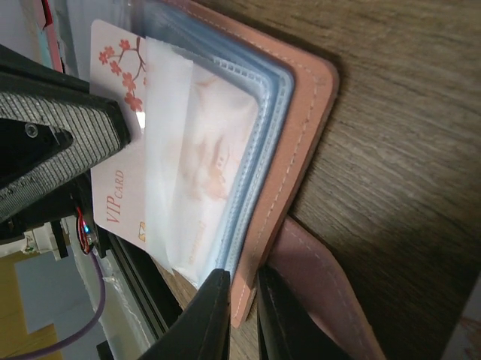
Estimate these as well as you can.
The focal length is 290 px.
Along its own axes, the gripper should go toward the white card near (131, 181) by 43 mm to the left and 23 mm up.
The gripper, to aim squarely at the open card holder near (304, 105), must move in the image up.
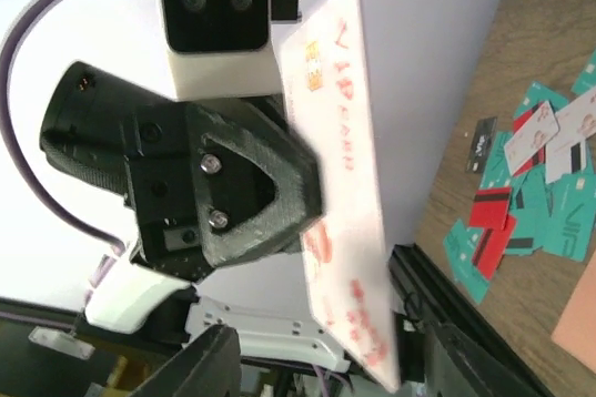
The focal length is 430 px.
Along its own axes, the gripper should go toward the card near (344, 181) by 3 mm to the right and 32 mm up.
